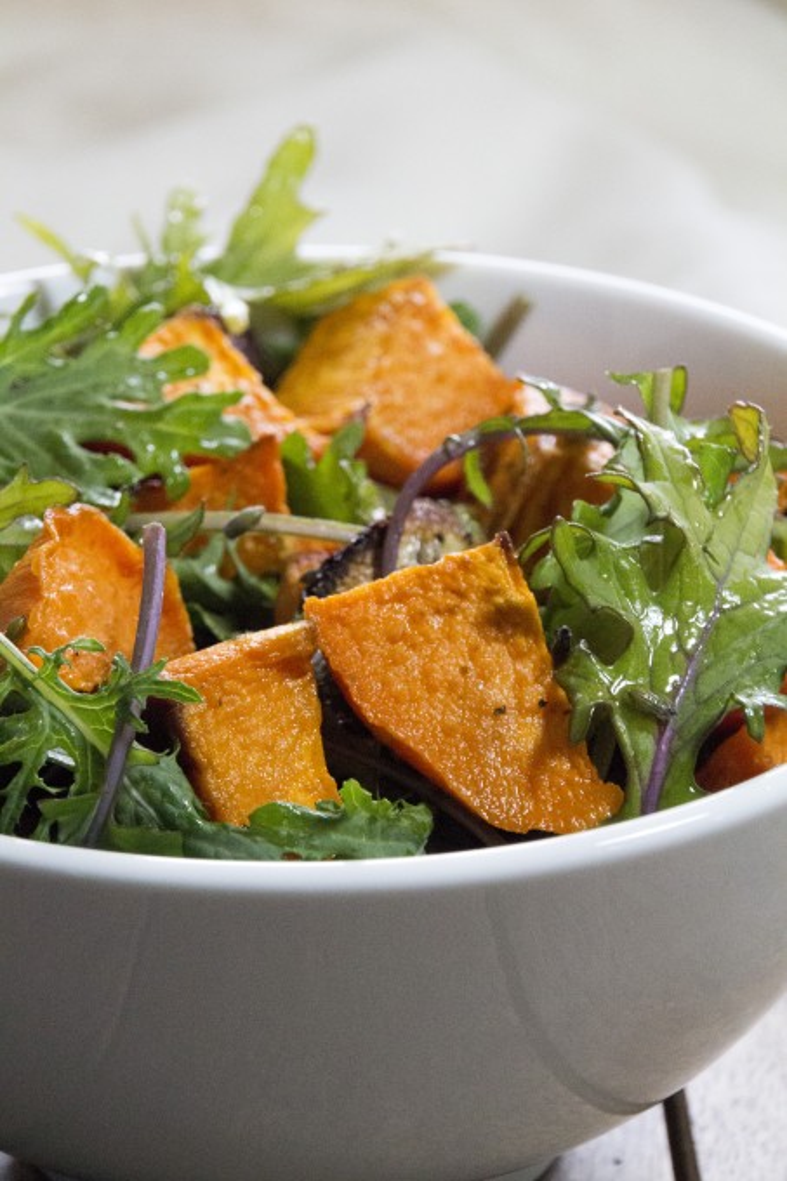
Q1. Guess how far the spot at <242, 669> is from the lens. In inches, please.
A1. 12.8 in.

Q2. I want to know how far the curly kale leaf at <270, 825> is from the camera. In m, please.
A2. 0.305 m.

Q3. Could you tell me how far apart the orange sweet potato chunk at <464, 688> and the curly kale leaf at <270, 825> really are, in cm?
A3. 3.4 cm.

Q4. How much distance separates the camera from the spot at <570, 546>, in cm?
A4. 33.1 cm.

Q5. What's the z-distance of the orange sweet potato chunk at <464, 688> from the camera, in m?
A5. 0.324 m.

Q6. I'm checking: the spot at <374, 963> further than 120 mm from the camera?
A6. Yes.

